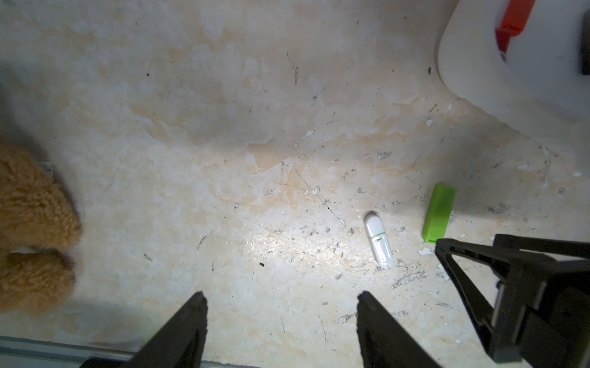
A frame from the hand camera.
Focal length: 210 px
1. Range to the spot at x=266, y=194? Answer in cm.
Somewhere near 22.0 cm.
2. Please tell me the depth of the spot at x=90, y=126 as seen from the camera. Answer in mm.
The camera is 211 mm from the spot at x=90, y=126.
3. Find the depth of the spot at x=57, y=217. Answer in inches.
It's 7.9 in away.
